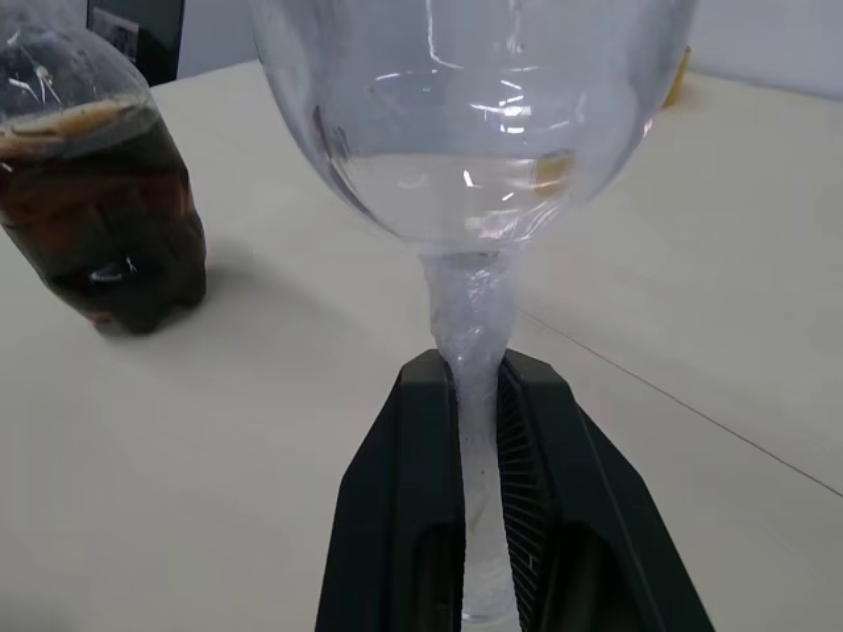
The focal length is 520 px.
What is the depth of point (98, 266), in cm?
21.8
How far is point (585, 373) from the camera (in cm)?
22.3
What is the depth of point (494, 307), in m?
0.091
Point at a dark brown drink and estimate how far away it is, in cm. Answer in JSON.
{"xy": [98, 210], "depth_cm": 20.5}
